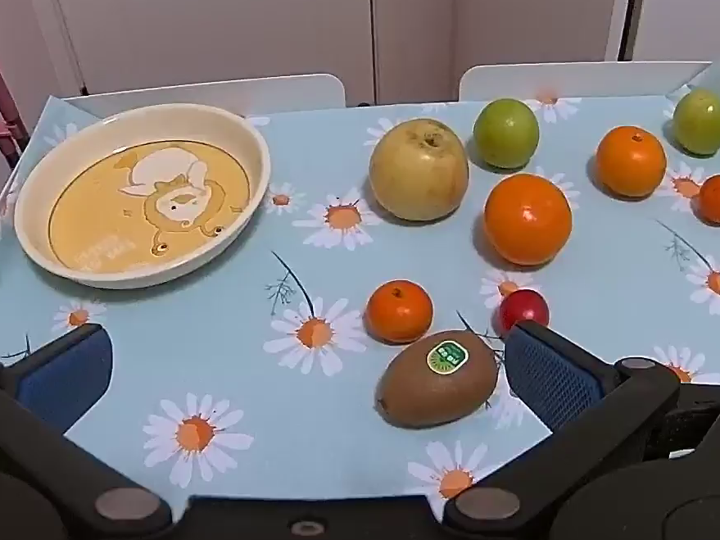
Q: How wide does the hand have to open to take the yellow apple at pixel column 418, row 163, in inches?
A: I'd put it at 2.7 in.
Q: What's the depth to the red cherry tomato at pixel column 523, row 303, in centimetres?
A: Around 33.9 cm.
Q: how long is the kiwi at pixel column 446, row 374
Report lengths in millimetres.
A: Maybe 67 mm.
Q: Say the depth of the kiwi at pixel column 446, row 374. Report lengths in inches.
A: About 11.7 in.
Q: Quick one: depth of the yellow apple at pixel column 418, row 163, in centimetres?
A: 40.2 cm.
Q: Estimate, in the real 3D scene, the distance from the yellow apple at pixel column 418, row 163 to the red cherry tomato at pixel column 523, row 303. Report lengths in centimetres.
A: Somewhere around 11.7 cm.
